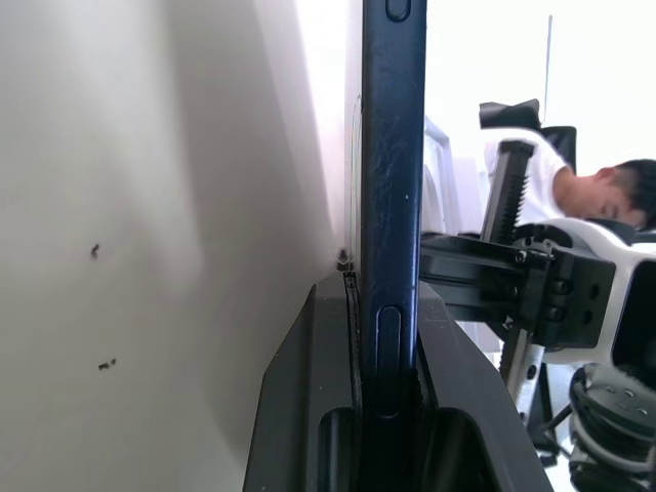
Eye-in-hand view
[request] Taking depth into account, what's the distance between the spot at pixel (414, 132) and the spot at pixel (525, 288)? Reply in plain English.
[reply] The straight-line distance between the spot at pixel (414, 132) and the spot at pixel (525, 288) is 104 millimeters.
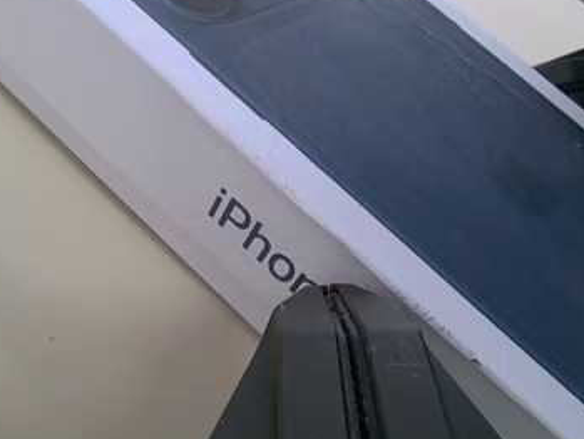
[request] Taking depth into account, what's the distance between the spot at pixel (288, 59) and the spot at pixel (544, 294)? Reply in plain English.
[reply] The straight-line distance between the spot at pixel (288, 59) and the spot at pixel (544, 294) is 60 millimeters.
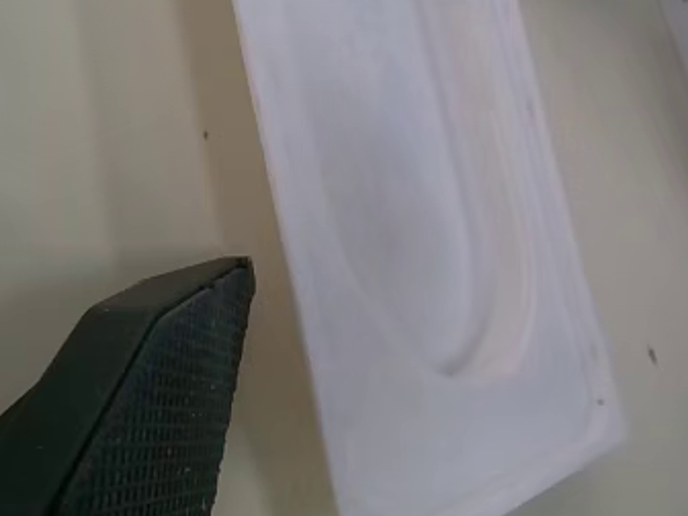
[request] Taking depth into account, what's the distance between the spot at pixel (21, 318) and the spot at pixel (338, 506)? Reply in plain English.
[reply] The straight-line distance between the spot at pixel (21, 318) and the spot at pixel (338, 506) is 43 millimeters.
